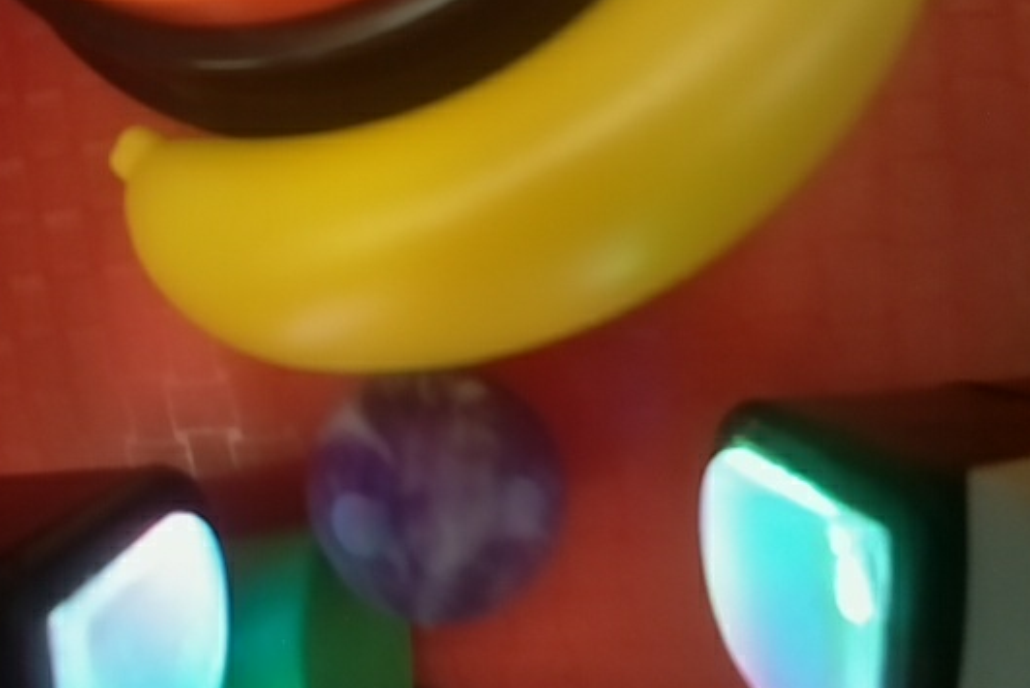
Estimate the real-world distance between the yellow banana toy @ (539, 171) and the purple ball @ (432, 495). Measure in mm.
approx. 30mm
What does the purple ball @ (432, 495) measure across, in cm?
approx. 2.5cm
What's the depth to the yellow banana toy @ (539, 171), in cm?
approx. 5.3cm
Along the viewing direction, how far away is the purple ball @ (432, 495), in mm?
approx. 58mm
